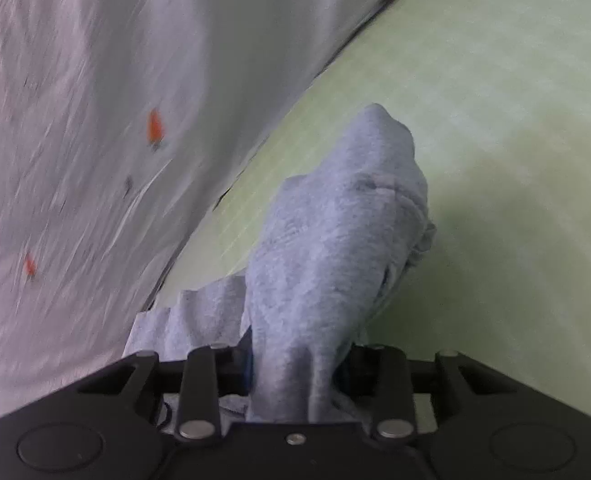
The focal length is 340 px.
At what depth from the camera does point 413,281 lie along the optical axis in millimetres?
249

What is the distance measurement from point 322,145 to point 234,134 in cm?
19.1

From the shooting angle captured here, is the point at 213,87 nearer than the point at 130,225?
Yes

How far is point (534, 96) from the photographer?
0.204 meters

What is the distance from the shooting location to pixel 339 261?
0.097m

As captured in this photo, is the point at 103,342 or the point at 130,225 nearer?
the point at 130,225

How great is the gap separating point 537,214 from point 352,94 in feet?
0.956

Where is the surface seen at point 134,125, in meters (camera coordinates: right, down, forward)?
(-0.258, -0.184, 0.482)

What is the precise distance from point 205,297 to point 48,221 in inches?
22.71

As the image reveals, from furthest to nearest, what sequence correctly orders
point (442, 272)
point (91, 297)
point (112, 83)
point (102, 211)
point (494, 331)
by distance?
1. point (91, 297)
2. point (102, 211)
3. point (112, 83)
4. point (442, 272)
5. point (494, 331)

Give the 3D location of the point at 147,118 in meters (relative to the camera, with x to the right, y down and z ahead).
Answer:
(-0.235, -0.193, 0.480)

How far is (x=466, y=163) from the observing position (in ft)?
0.800

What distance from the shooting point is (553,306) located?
15.8 centimetres

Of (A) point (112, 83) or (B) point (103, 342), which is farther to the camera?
(B) point (103, 342)

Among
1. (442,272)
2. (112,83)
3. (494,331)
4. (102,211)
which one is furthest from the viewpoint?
(102,211)

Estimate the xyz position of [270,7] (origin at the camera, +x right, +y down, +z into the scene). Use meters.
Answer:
(-0.036, -0.332, 0.404)

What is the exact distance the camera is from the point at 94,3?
1.063ft

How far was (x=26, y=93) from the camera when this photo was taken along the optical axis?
0.381 metres

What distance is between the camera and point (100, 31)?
35.8cm

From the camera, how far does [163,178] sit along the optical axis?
1.828 ft

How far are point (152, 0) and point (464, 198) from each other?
1.497 feet

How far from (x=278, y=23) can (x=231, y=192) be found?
0.964ft

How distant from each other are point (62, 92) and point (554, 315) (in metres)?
0.637
